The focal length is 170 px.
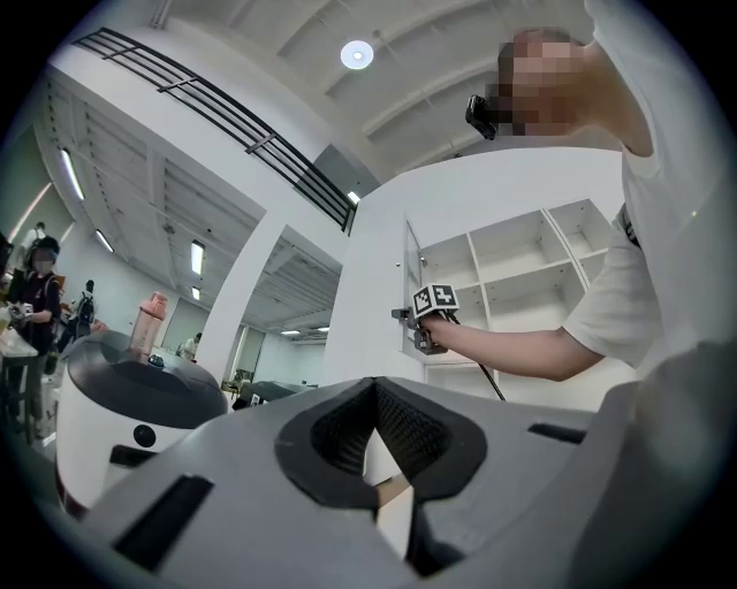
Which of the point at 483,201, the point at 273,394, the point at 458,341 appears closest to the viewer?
the point at 458,341

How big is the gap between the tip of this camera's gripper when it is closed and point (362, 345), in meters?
1.221

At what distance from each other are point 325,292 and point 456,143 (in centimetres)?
507.1

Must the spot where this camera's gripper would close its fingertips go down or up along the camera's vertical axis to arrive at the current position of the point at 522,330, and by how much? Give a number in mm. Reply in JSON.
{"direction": "down", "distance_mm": 132}

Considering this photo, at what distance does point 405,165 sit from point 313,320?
16.735 feet

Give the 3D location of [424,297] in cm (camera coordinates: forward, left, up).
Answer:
(38.3, -12.3, -1.1)

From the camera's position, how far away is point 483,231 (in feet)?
2.617

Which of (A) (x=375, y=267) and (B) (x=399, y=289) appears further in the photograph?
(A) (x=375, y=267)

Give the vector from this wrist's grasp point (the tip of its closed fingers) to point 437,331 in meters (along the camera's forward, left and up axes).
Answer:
(0.272, -0.147, -0.038)

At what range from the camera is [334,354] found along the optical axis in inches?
55.97

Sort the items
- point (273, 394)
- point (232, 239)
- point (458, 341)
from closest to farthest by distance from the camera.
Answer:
point (458, 341) → point (273, 394) → point (232, 239)

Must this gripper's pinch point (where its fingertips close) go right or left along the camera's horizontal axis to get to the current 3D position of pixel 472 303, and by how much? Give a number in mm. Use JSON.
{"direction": "right", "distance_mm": 513}

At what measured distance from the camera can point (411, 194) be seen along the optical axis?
1.789m

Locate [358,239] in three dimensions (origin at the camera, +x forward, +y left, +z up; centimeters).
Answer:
(205.2, 13.4, 63.9)

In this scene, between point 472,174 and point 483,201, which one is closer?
point 483,201

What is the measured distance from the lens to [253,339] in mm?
6059

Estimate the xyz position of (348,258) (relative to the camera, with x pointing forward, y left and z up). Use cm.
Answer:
(200.7, 25.2, 40.2)

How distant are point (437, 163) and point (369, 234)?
1246 mm

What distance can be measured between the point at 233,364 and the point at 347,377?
6.625 m

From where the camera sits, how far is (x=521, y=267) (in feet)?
2.573

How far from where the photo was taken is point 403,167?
437.5 cm

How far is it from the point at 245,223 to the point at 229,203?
0.334m

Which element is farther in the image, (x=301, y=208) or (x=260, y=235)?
(x=301, y=208)

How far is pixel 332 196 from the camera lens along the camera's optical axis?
2382mm

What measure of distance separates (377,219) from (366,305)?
1141 millimetres

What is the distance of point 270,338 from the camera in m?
6.357

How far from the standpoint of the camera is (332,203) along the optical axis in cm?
256.5
